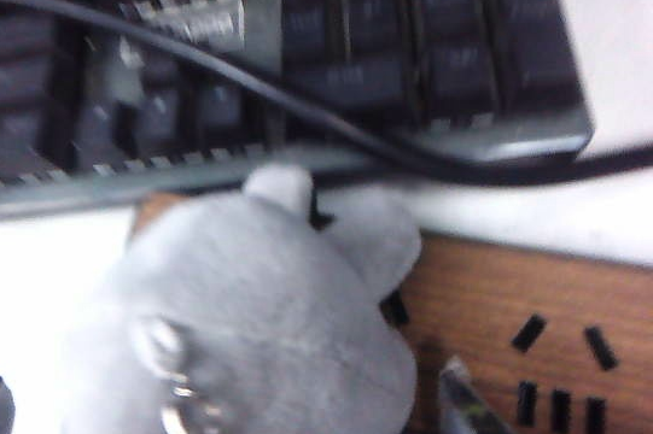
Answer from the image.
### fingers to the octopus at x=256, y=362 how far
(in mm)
~21 millimeters

